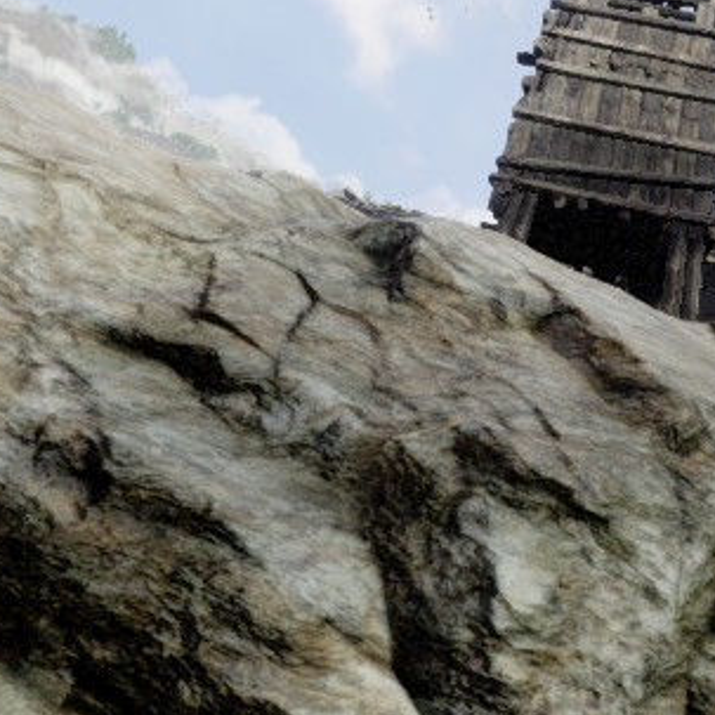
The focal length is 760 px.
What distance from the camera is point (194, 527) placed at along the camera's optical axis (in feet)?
9.40

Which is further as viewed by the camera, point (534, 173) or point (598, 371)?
point (534, 173)

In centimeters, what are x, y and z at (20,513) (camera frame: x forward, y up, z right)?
(302, -49, -111)

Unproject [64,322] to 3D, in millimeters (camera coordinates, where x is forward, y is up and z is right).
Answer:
(3624, 193, -1220)

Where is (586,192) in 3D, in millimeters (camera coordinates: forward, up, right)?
(11642, 2685, 3737)

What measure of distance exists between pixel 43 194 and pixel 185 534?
6.51 feet

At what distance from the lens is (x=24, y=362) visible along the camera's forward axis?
3.47m

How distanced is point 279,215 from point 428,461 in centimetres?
246

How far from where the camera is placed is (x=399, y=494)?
318 cm

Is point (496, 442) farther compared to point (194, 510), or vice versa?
point (496, 442)

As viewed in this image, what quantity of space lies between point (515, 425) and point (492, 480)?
320 millimetres

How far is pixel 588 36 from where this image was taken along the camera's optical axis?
1228cm

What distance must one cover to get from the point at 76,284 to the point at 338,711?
2.25 metres

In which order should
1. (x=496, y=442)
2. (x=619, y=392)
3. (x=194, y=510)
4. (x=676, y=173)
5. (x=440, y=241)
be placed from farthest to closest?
(x=676, y=173)
(x=440, y=241)
(x=619, y=392)
(x=496, y=442)
(x=194, y=510)

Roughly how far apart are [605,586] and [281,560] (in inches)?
47.7

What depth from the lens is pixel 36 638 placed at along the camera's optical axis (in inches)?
117

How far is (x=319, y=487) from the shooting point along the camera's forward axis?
10.9 ft

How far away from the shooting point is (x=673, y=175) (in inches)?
445

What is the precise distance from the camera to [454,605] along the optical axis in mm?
2873

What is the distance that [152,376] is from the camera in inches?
142

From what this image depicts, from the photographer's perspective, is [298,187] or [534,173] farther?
[534,173]

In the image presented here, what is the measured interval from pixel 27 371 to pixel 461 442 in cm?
177

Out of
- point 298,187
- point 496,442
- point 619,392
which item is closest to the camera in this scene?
point 496,442
